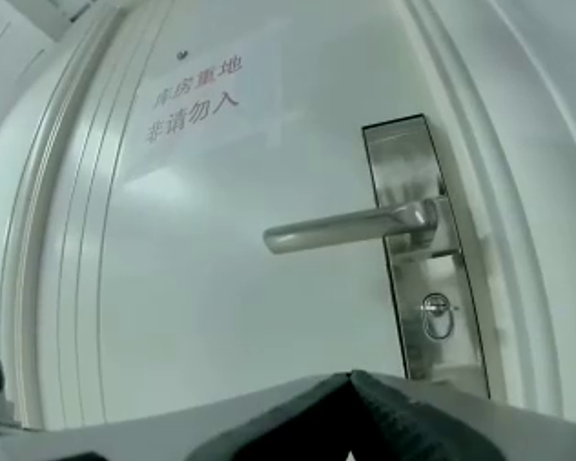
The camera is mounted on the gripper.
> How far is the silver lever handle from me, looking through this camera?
0.194 metres.
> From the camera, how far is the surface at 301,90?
0.340 metres.
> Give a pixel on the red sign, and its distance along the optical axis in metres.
197,92, 0.431 metres
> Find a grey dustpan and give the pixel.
I'd need a view that shows the grey dustpan, and this one doesn't.
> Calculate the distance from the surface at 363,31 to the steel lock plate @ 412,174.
0.244 metres.
